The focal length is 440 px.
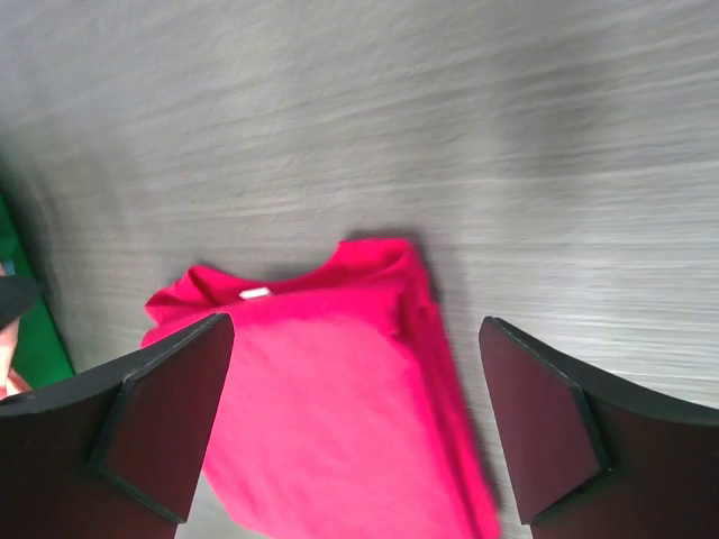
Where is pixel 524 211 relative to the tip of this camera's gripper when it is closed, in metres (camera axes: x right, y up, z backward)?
(0.080, 0.045, -0.060)

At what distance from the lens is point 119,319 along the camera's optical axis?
0.44 meters

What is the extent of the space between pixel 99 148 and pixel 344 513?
34.4 cm

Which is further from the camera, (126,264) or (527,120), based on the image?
(126,264)

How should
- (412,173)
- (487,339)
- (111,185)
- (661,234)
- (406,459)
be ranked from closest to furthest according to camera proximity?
(487,339)
(661,234)
(412,173)
(406,459)
(111,185)

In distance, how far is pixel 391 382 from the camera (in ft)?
0.77

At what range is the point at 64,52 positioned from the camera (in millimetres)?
343

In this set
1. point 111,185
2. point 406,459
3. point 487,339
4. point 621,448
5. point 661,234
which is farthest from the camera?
point 111,185

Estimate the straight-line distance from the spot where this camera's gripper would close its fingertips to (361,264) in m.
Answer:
0.11

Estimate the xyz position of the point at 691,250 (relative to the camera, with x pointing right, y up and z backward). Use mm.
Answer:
(138, 7, -181)

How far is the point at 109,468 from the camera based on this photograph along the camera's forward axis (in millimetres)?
78

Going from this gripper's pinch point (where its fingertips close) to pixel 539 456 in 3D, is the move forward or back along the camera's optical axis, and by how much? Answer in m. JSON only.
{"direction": "back", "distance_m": 0.050}

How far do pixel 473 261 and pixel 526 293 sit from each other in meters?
0.03

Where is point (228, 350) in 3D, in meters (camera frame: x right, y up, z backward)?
(-0.044, -0.027, -0.146)

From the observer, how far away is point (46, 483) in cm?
6.4

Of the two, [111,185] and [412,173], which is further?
[111,185]

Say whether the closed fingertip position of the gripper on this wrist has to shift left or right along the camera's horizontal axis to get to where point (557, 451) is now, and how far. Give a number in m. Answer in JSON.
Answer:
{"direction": "right", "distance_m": 0.043}

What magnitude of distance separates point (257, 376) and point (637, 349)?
0.22 meters

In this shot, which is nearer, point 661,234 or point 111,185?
point 661,234

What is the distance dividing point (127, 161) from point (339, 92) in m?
0.21

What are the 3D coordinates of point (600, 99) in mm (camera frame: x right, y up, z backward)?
(98, 70, -179)

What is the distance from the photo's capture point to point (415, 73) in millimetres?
213

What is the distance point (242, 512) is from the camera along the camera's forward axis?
371mm

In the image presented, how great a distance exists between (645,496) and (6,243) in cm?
56.9

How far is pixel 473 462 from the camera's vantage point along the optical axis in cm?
25.9

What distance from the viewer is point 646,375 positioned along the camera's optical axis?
207mm

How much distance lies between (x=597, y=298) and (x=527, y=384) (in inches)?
4.85
